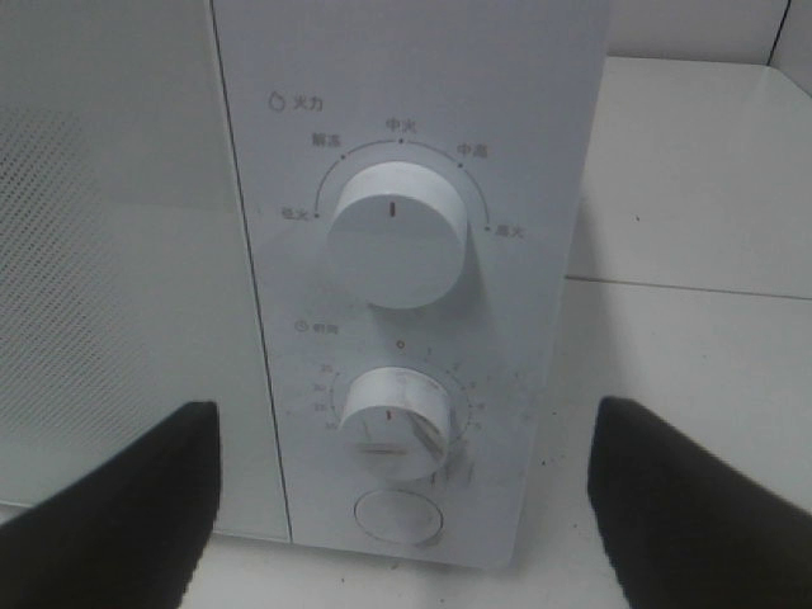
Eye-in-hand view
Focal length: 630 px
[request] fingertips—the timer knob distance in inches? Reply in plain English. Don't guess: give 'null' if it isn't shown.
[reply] My estimate: 3.2 inches.
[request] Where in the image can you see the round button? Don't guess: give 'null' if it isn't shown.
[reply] column 397, row 515
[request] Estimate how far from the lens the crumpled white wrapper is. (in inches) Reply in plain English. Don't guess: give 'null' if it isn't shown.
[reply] null
